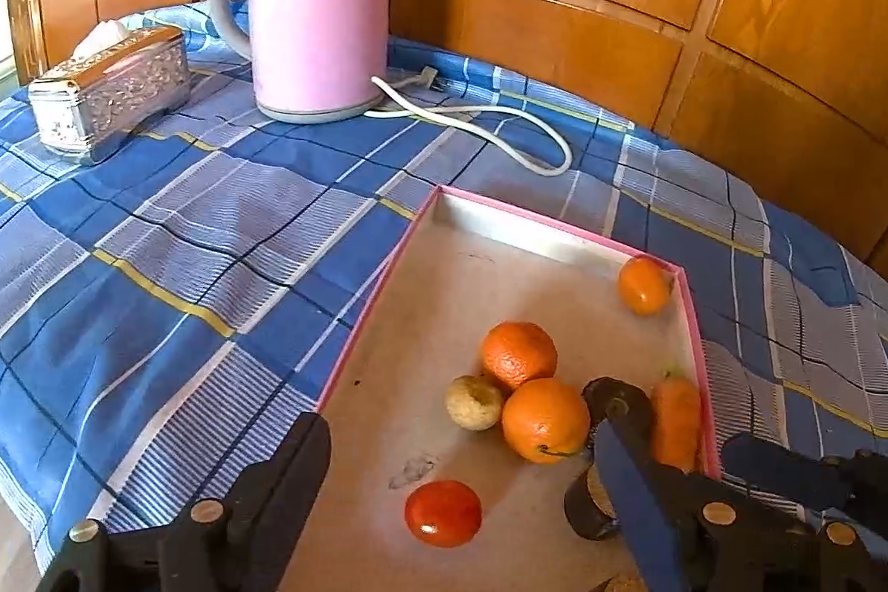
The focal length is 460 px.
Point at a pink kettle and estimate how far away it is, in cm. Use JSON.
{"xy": [314, 44], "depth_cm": 36.5}
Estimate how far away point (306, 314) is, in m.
0.25
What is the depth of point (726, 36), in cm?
39.8
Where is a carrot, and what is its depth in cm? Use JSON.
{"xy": [673, 397], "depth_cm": 22.3}
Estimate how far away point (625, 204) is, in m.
0.41
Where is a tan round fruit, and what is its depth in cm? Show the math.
Location: (471, 397)
Endpoints: (444, 402), (502, 405)
Span in the image = √((502 - 444)² + (405 - 402)²) = 58 px
Physical span ≈ 2.6 cm
Depth = focal length × physical span / span in the image = 460 × 2.6 / 58 = 20.6 cm
